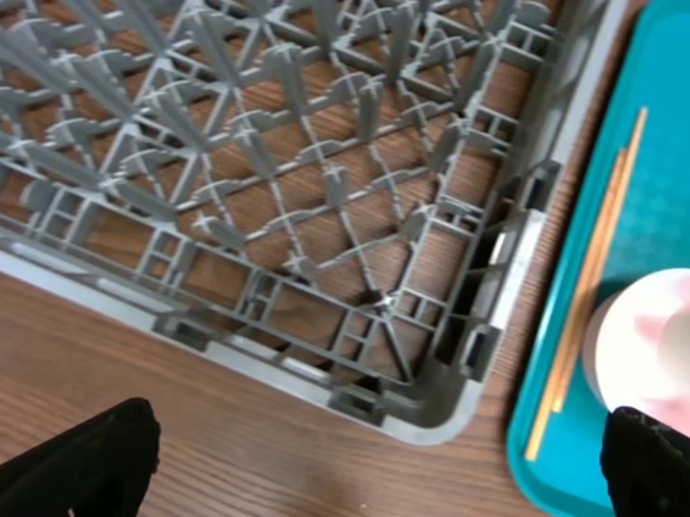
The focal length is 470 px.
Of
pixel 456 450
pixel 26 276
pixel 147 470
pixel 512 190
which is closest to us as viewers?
pixel 147 470

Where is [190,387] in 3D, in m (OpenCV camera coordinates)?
(-0.107, 0.090, 0.334)

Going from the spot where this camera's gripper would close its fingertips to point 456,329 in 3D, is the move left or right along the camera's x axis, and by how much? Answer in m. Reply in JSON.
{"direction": "right", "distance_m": 0.066}

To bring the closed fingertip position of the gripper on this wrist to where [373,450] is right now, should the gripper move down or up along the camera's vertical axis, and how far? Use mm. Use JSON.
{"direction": "down", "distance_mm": 101}

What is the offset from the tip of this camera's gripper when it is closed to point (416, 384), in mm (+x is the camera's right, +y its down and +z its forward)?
(41, 51, 216)

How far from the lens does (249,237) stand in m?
0.33

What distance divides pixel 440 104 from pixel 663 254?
0.20 meters

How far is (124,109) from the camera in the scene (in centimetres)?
31.9

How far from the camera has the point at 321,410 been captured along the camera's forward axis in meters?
0.33

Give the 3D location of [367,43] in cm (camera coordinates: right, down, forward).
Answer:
(1.7, -16.1, 35.0)

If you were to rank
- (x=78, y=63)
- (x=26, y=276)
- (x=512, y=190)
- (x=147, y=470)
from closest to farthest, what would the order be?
(x=147, y=470)
(x=26, y=276)
(x=78, y=63)
(x=512, y=190)

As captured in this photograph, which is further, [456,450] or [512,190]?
[456,450]

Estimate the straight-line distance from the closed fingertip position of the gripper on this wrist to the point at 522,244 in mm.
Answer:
171

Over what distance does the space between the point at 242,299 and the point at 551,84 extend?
0.25m

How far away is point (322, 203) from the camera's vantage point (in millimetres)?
339

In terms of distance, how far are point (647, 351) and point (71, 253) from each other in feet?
1.26

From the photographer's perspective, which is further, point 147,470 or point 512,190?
point 512,190

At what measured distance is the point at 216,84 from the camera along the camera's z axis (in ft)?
1.11

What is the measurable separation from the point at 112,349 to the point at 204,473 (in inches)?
4.22

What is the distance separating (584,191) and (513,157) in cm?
6.5

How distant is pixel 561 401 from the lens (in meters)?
0.32

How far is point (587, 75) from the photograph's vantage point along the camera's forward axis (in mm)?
243

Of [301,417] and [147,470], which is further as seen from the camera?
[301,417]

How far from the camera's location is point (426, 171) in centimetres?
33.3

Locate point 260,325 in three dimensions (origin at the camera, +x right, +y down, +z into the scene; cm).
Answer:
(-5.6, 4.5, 31.8)

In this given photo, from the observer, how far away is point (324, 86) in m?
0.35

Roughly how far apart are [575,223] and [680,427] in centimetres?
15.2
